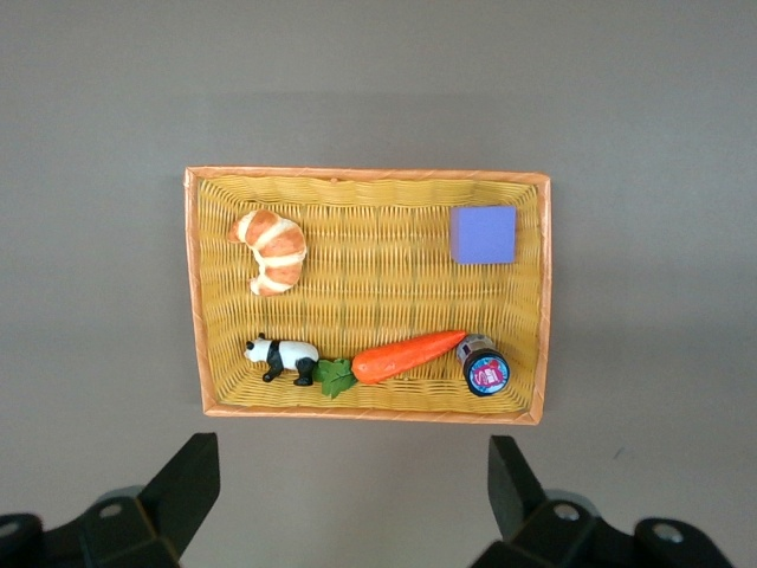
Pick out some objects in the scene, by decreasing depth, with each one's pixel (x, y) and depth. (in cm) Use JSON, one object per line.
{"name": "yellow wicker basket", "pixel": [379, 269], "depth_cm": 56.5}
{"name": "panda figurine", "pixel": [303, 357], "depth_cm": 55.0}
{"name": "orange carrot", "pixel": [373, 366], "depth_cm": 54.8}
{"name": "croissant", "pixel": [278, 245], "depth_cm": 51.2}
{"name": "blue block", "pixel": [486, 234], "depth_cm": 49.4}

